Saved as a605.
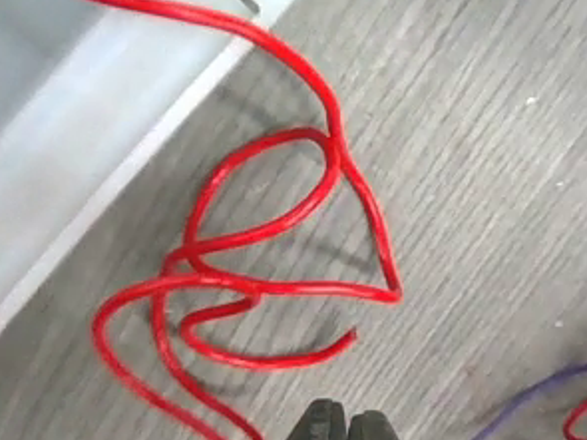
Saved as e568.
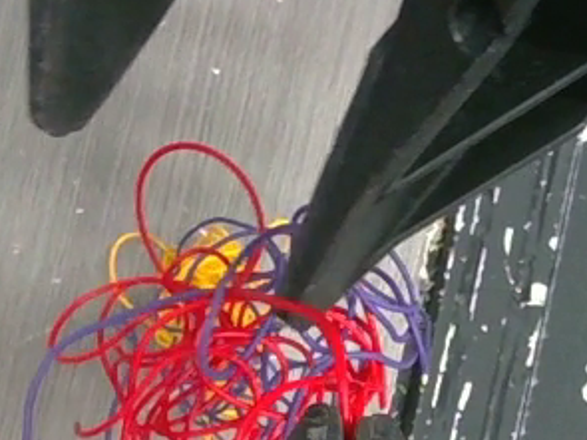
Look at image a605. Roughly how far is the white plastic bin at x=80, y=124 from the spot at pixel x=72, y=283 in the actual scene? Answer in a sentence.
The real-world distance between the white plastic bin at x=80, y=124 and the spot at pixel x=72, y=283 is approximately 59 mm.
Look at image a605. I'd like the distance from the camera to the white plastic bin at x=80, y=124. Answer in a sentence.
Seen from the camera, the white plastic bin at x=80, y=124 lies at a depth of 151 mm.
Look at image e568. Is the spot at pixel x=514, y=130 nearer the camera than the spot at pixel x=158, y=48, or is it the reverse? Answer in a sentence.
Between the spot at pixel x=514, y=130 and the spot at pixel x=158, y=48, the one that comes first in depth is the spot at pixel x=514, y=130.
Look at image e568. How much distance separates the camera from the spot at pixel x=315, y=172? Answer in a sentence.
Seen from the camera, the spot at pixel x=315, y=172 lies at a depth of 443 mm.
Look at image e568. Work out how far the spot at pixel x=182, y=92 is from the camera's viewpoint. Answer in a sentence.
Measured from the camera, the spot at pixel x=182, y=92 is 435 mm away.
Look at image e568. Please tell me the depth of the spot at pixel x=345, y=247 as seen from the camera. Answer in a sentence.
The spot at pixel x=345, y=247 is at a depth of 166 mm.
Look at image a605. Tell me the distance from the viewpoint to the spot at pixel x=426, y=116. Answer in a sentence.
The spot at pixel x=426, y=116 sits 197 mm from the camera.
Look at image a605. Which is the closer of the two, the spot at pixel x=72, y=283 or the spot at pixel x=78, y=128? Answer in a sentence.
Of the spot at pixel x=72, y=283 and the spot at pixel x=78, y=128, the lower depth value goes to the spot at pixel x=78, y=128.
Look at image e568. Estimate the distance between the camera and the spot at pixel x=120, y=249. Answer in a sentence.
The spot at pixel x=120, y=249 lies at roughly 420 mm from the camera.
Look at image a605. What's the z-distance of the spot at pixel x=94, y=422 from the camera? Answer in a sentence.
Looking through the camera, the spot at pixel x=94, y=422 is about 208 mm away.
